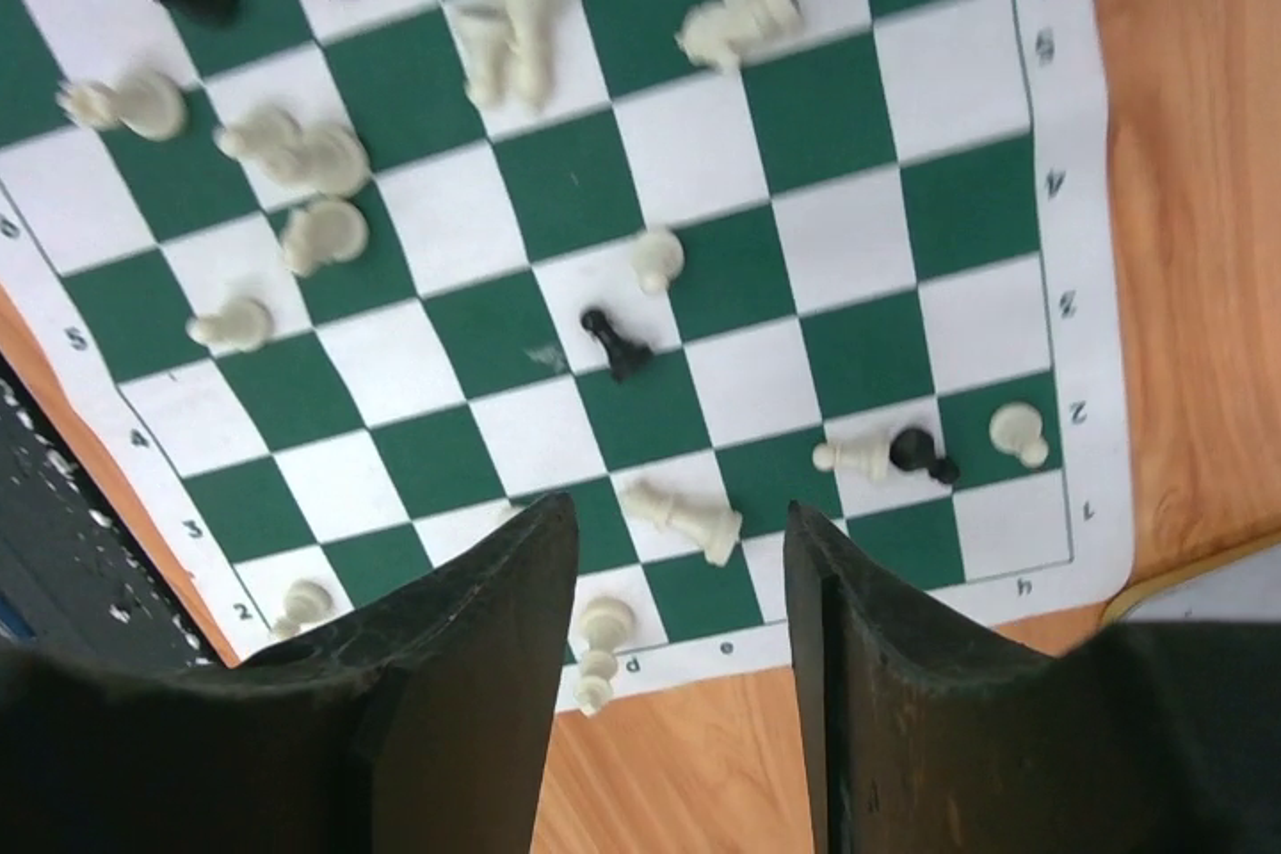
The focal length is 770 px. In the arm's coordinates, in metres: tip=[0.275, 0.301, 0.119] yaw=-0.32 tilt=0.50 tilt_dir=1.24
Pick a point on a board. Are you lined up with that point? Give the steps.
Board: pixel (869, 177)
Where the gripper would land: (689, 362)
Offset right in the picture ≈ 0.053 m
Offset up in the picture ≈ 0.056 m
Picture right, in the arm's axes = (cos(yaw), sin(yaw)) = (cos(-0.32), sin(-0.32)) = (0.949, -0.315)
Picture up, in the arm's axes = (-sin(yaw), cos(yaw)) = (0.315, 0.949)
Move = offset right * picture right + offset up * picture up = 0.053 * (0.949, -0.315) + 0.056 * (0.315, 0.949) = (0.068, 0.036) m
New position = tip + move = (0.275, 0.301) + (0.068, 0.036) = (0.343, 0.337) m
Distance to move = sqrt(0.068^2 + 0.036^2) = 0.077 m
Lined up (within 0.02 m)? 0.077 >= 0.02, so no
